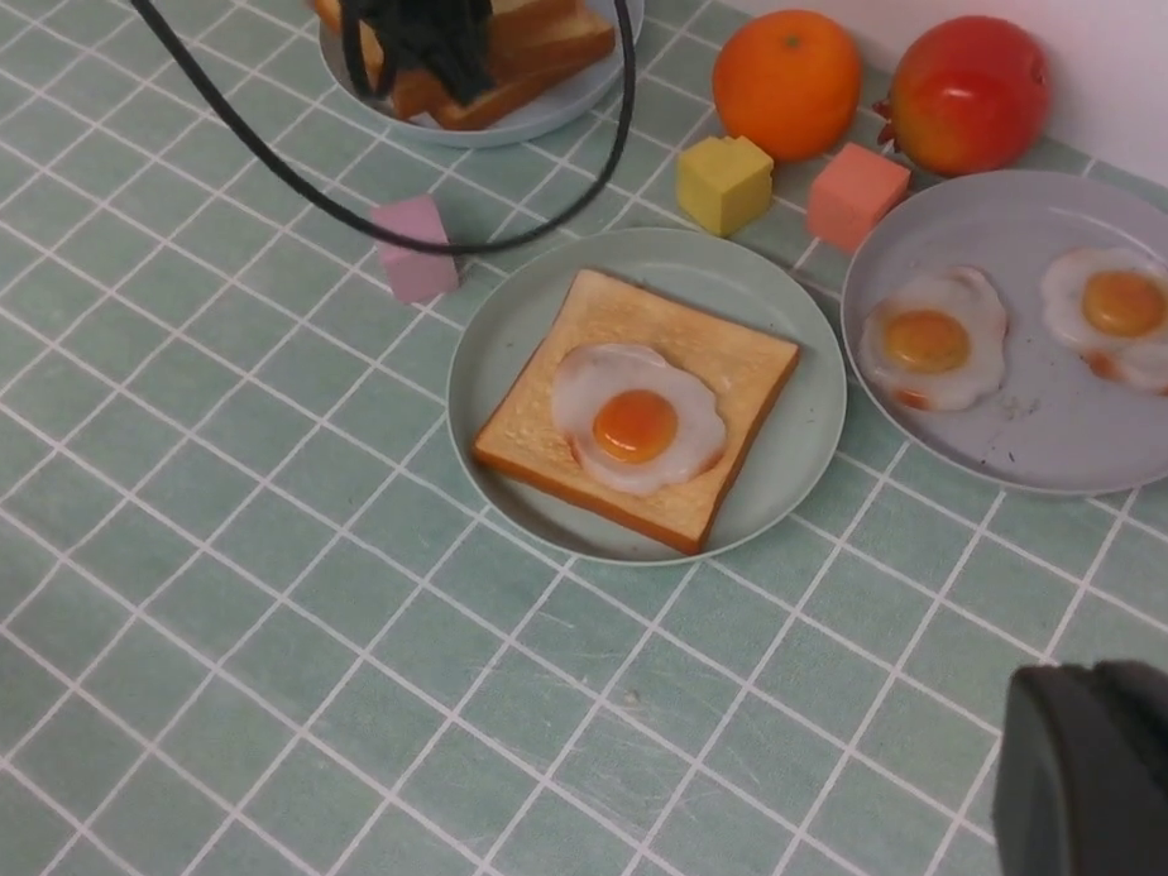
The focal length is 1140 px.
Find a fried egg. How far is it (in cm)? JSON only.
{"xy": [638, 421], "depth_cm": 51.5}
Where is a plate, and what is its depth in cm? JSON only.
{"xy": [689, 267], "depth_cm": 58.0}
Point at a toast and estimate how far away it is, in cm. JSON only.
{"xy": [740, 358], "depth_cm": 53.7}
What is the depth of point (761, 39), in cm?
58.6
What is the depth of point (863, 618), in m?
0.49
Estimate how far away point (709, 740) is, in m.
0.47
